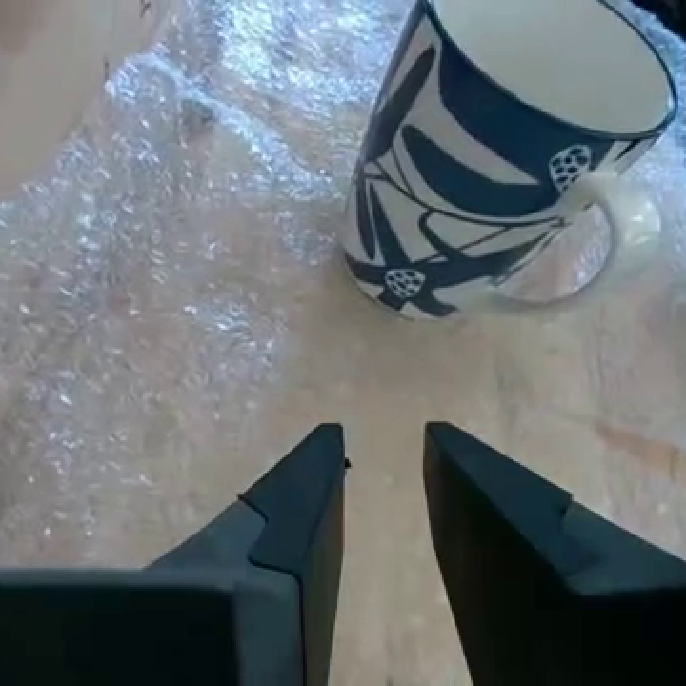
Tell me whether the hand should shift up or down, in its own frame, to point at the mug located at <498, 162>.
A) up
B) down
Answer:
A
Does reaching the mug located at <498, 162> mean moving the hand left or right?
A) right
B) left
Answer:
A
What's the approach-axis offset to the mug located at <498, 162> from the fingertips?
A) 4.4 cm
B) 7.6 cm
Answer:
B
